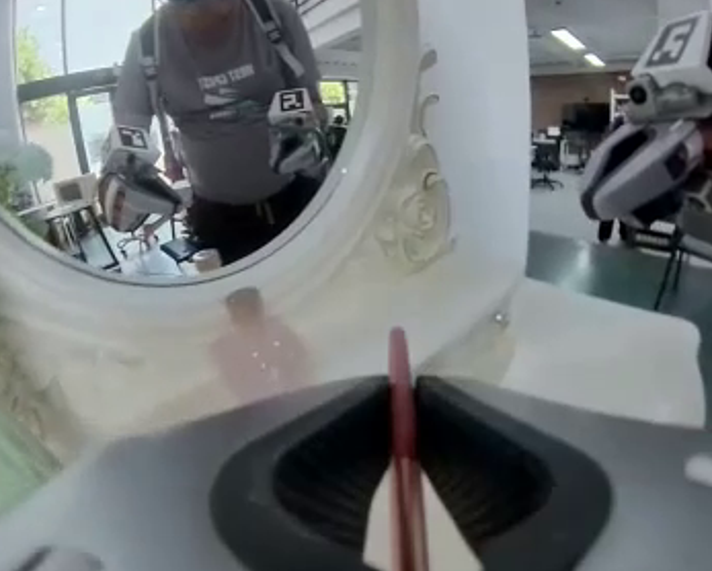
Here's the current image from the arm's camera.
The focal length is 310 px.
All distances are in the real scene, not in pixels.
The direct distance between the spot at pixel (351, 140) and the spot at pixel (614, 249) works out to 121.0 in.
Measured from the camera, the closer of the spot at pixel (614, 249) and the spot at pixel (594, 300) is the spot at pixel (594, 300).
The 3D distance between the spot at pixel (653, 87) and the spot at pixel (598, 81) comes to 207.3 in.
